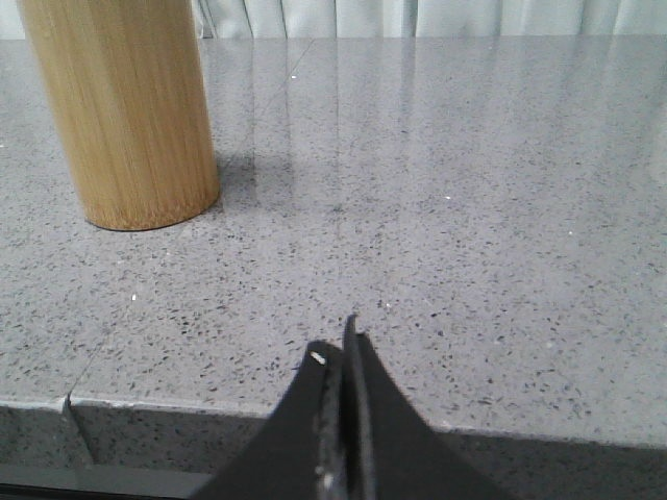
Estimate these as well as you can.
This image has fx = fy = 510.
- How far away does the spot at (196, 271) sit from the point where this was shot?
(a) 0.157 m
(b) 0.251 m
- b
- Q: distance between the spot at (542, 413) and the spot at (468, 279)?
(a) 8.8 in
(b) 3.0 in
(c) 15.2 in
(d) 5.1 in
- b
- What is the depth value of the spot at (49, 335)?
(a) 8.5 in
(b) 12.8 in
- a
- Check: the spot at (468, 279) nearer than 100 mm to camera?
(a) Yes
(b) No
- b
